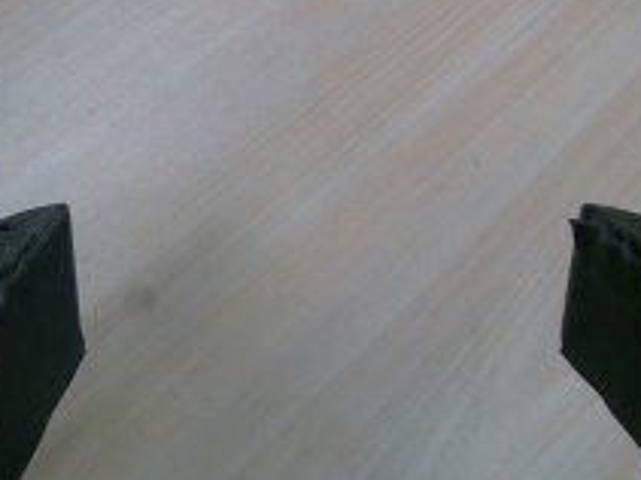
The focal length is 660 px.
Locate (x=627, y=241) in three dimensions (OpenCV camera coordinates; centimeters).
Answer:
(3.9, 0.0, 8.8)

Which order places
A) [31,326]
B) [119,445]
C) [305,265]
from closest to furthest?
[31,326], [119,445], [305,265]

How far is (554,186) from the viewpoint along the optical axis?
187mm

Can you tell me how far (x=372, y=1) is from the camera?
17.5 cm

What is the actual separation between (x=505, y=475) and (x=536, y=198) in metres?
0.071

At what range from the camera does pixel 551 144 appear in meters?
0.189

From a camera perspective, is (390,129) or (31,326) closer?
(31,326)

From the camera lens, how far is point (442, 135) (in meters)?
0.177

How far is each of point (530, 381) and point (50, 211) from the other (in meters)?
0.131

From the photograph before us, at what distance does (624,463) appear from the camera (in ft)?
0.595

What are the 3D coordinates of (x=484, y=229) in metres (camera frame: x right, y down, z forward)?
(0.042, -0.003, 0.177)

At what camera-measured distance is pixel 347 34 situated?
0.171 m

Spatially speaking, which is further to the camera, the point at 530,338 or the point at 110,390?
the point at 530,338

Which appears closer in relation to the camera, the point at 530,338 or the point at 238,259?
the point at 238,259

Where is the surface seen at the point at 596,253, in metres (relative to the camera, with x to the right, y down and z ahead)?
(0.037, 0.002, 0.092)

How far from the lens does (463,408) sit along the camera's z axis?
6.59 inches

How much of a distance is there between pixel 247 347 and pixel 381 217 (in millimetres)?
47

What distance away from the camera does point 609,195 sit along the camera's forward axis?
0.634ft

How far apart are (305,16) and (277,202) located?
50 millimetres

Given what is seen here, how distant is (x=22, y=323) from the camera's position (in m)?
0.076

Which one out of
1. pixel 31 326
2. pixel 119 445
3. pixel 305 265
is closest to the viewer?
pixel 31 326

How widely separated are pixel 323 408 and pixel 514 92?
10.1 centimetres

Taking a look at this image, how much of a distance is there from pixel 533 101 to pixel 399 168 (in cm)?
4.8
